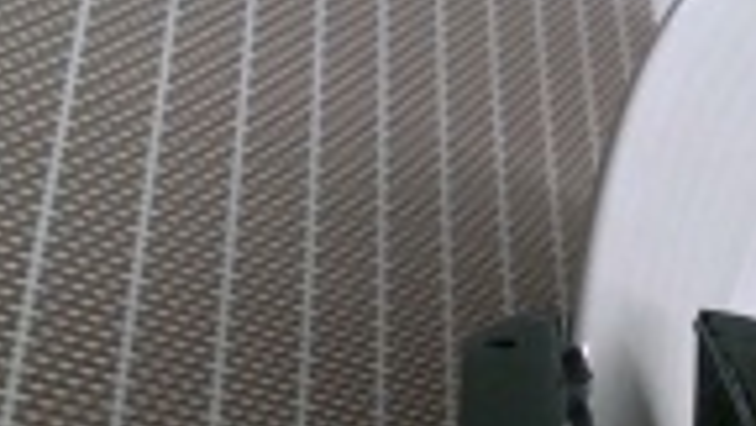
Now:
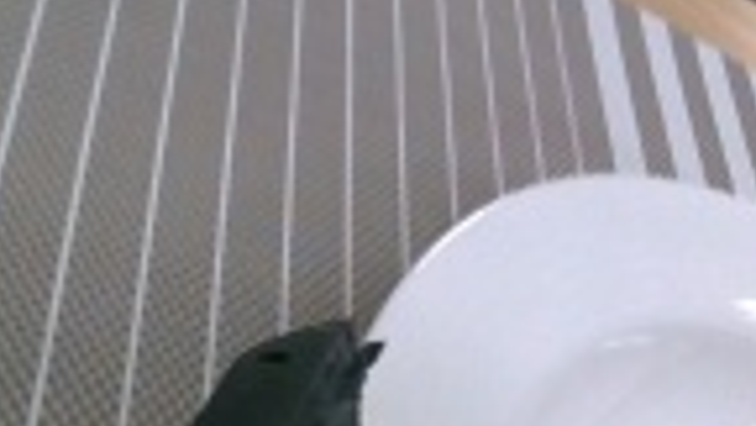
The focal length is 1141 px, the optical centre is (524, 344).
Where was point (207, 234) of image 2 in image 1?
[235, 20]
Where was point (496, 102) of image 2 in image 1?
out of view
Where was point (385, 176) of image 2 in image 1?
out of view
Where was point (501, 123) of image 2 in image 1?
out of view
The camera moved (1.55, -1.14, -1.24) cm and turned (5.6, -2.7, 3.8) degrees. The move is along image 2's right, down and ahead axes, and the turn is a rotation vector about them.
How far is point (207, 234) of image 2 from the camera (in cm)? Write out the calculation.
Match in image 1: (235, 20)
Lens distortion: small
Without the rotation = (235, 20) rotated by (-5.6, 2.7, -3.8) degrees = (281, 158)
Parallax in y = 158 - 234 = -76 px
Pixels from centre = 158 - 344 = -186 px
Depth = (focal length * move down - pixels from centre * move ahead) / parallax = (1141 * (-1.14) - (-186) * (-1.24)) / (-76) = (-1300.74 - 230.64) / (-76) = -1531.38 / (-76) = 20.1 cm
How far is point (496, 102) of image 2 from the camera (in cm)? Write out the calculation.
Match in image 1: out of view, so can't triangulate
Estimated depth: about 27.3 cm
